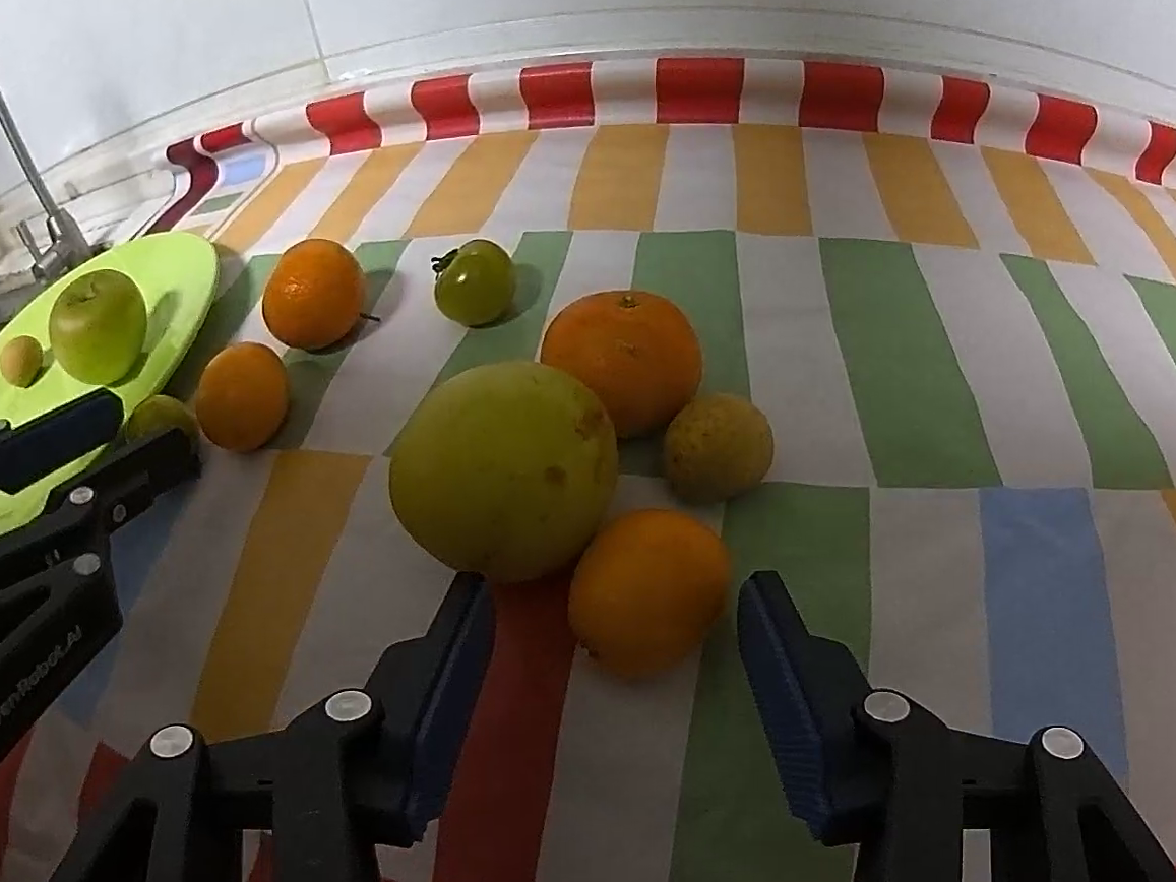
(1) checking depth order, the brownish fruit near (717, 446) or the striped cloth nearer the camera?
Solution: The brownish fruit
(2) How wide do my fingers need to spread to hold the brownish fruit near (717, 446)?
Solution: ~27mm
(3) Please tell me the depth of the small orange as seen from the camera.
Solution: ~115mm
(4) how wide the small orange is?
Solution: ~29mm
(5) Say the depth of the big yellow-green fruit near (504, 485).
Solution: ~117mm
